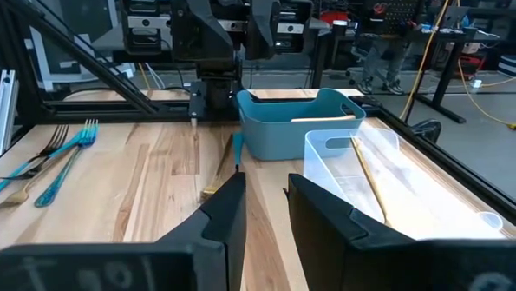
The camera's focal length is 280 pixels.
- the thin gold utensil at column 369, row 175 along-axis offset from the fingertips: 26 centimetres.
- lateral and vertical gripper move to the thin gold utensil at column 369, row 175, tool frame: Right by 17 centimetres, down by 14 centimetres.
